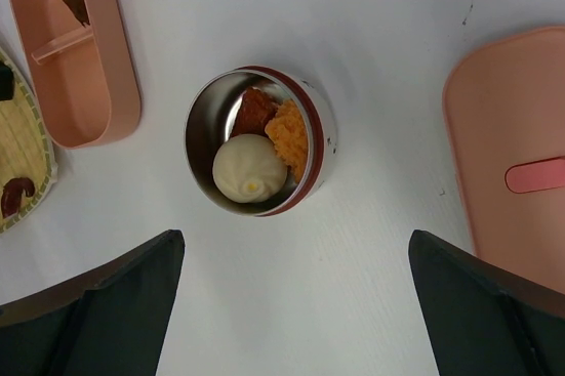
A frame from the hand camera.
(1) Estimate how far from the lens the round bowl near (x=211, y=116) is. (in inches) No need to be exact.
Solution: 13 inches.
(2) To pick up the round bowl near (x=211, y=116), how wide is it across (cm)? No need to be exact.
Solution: 12 centimetres.
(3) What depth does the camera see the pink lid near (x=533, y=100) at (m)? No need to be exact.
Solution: 0.26 metres.
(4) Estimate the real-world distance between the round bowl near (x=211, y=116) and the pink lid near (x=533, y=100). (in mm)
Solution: 235 millimetres.
